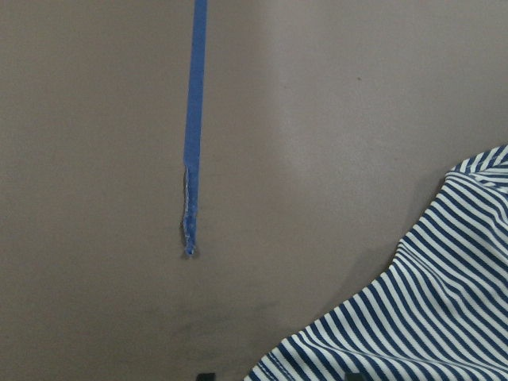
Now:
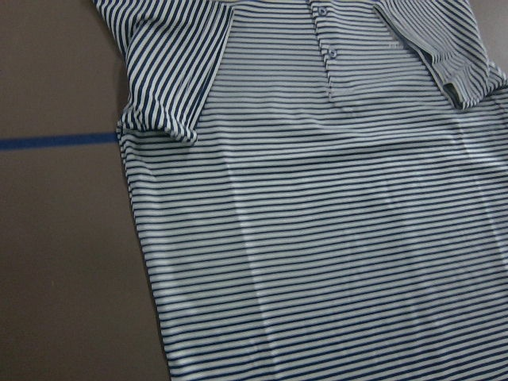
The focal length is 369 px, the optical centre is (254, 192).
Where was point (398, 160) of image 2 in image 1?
out of view
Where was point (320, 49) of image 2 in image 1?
out of view
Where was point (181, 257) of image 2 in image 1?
out of view
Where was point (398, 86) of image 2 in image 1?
out of view
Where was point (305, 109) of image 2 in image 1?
out of view
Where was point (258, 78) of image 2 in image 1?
out of view
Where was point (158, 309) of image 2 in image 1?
out of view
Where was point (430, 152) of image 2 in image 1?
out of view
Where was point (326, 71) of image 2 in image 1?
out of view
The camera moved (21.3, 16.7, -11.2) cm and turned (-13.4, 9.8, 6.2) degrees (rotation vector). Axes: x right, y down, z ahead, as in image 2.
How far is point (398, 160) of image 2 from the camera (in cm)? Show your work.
Same point in image 1: out of view, so can't triangulate
Depth: about 37.9 cm
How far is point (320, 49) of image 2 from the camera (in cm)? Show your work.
Same point in image 1: out of view, so can't triangulate
Depth: about 39.3 cm
